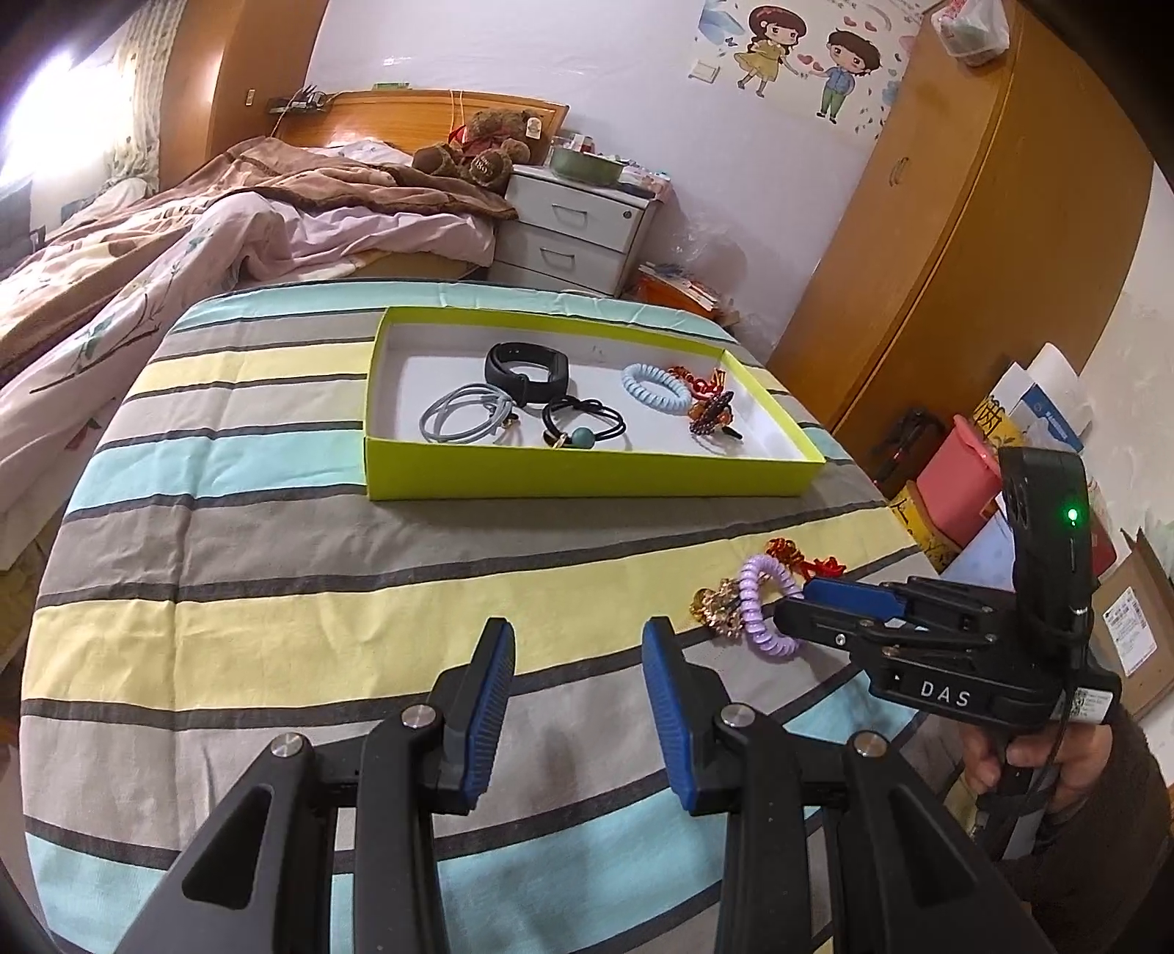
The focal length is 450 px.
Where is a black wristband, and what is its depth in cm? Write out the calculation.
Position in the image: (527, 392)
Edges: (484, 374), (568, 374)
Span in pixels = 568 − 484 = 84 px
True span ≈ 5.1 cm
Depth = focal length × true span ÷ span in pixels = 450 × 5.1 ÷ 84 = 27.3 cm
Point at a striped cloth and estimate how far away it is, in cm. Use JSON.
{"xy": [230, 597], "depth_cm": 13.3}
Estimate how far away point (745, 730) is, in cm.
7.3
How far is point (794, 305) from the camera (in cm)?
144.2
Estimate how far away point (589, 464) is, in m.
0.21
